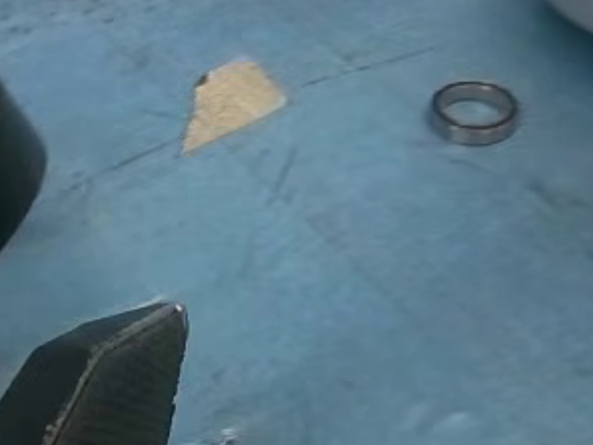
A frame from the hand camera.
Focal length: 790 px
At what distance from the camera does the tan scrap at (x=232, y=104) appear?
19.2 cm
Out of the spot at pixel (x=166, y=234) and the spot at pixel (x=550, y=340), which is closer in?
the spot at pixel (x=550, y=340)
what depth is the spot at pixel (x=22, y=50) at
21.8 cm
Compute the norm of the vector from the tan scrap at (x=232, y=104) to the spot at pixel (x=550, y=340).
9.7 cm
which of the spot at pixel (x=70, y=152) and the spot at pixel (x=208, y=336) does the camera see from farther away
the spot at pixel (x=70, y=152)
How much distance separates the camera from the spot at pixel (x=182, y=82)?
20.1 cm
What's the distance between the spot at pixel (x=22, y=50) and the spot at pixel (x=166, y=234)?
8.6 cm
